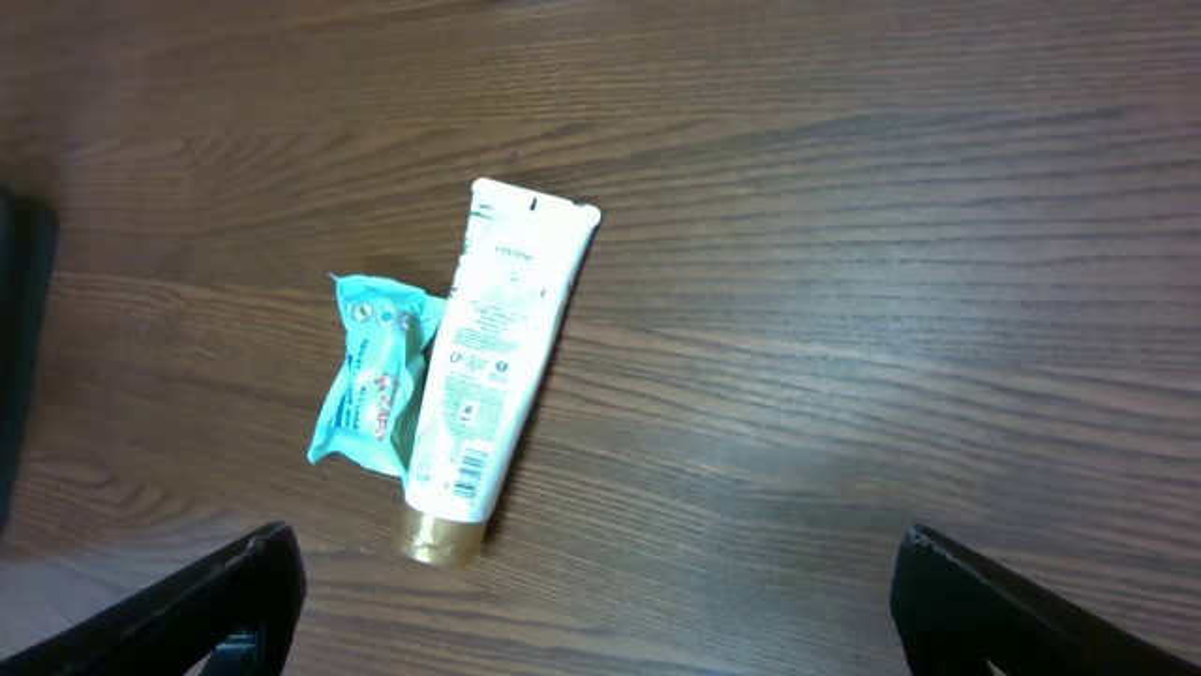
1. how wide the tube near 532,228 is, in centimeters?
Around 6.0 centimeters across.
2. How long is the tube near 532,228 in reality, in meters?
Best guess, 0.212 meters.
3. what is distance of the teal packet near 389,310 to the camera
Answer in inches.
About 14.6 inches from the camera.
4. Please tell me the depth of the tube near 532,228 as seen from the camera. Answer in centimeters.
Somewhere near 34.8 centimeters.
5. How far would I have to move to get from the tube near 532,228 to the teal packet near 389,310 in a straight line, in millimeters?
About 103 millimeters, straight-line.
